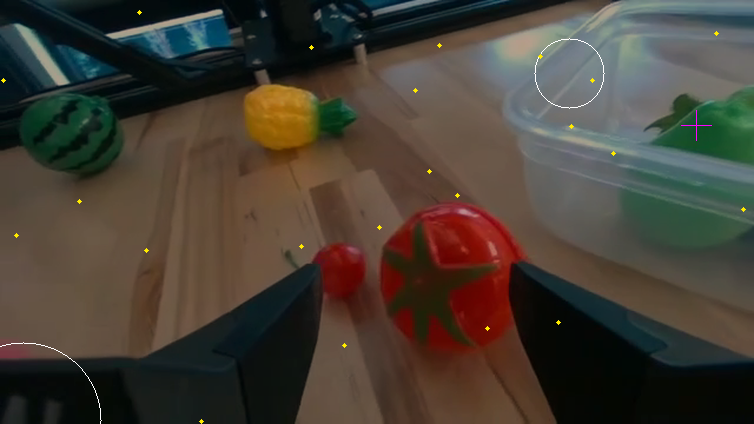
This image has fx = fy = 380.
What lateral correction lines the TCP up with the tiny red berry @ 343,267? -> Left by 2.7 centimeters.
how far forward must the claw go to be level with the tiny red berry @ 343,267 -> About 5.0 centimeters.
